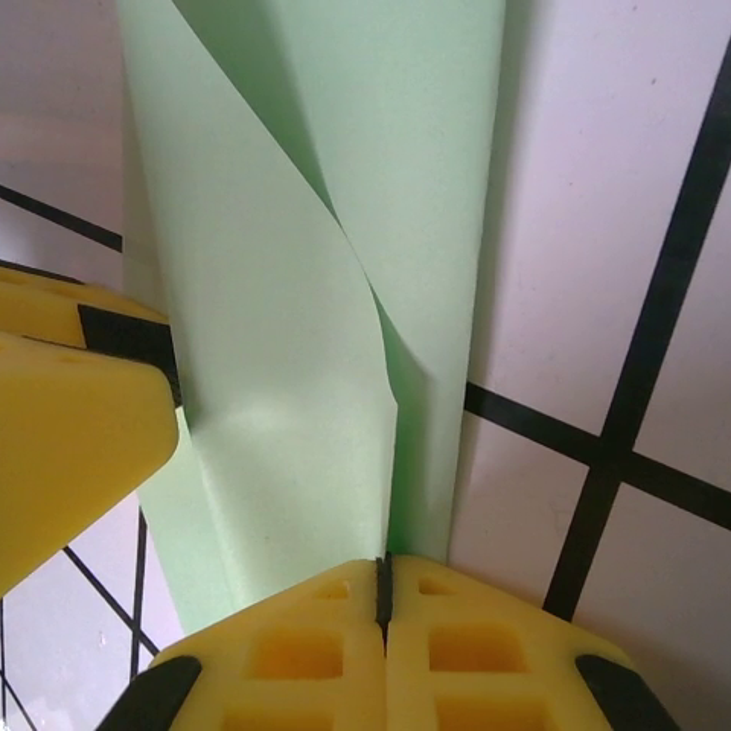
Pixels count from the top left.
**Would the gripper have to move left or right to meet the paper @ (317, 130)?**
left

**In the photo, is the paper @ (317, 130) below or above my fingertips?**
Above

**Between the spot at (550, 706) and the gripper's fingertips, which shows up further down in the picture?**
The spot at (550, 706)

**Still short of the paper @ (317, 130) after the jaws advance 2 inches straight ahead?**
No

